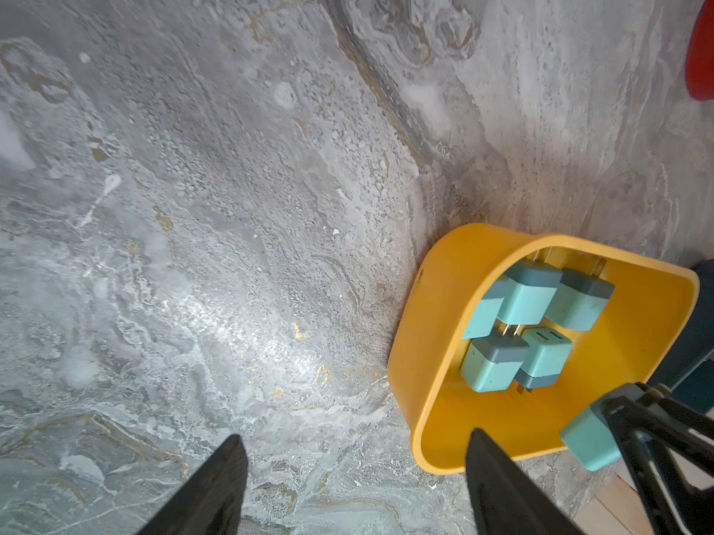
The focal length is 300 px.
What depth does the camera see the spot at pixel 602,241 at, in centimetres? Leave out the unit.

27.4

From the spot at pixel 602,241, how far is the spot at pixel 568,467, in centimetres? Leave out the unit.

38.5

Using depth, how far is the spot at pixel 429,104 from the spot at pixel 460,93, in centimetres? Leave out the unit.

2.1

